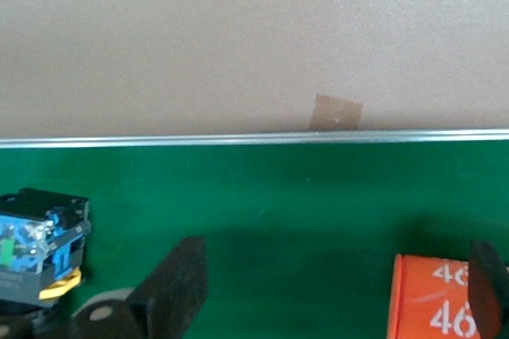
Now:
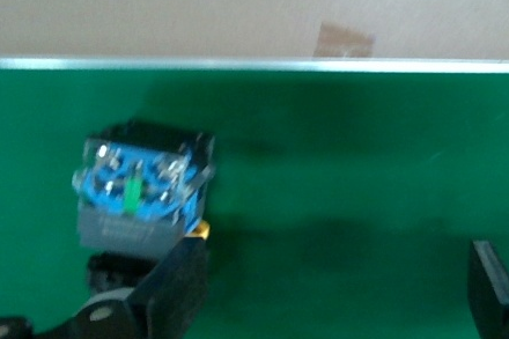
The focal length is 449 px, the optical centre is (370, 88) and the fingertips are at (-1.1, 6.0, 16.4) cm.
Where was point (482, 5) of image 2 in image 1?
[453, 74]
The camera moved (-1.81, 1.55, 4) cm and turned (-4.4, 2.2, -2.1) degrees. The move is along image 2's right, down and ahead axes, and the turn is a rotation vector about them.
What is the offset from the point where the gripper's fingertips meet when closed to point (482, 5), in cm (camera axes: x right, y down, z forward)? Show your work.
Match in image 1: (453, 74)
Lens distortion: small
With the camera's turn undone = (453, 74) rotated by (4.4, -2.2, 2.1) degrees = (437, 42)
Parallax in x = 437 - 482 = -45 px
Pixels from centre = 437 - 370 = 67 px
Depth = (focal length * move right - pixels from centre * move ahead) / parallax = (449 * (-1.81) - 67 * 4) / (-45) = (-812.69 - 268) / (-45) = -1080.69 / (-45) = 24.0 cm
Right of the camera = (x - centre x) * depth / focal length = (482 - 370) * 24.0 / 449 = 6.0 cm
Down from the camera = (y - centre y) * depth / focal length = (5 - 88) * 24.0 / 449 = -4.4 cm
Offset = (right, down, depth) - fingertips = (6.0, -4.4, 24.0) - (-1.1, 6.0, 16.4) = (7.1, -10.4, 7.6) cm
Is that point where the fingertips would close? no
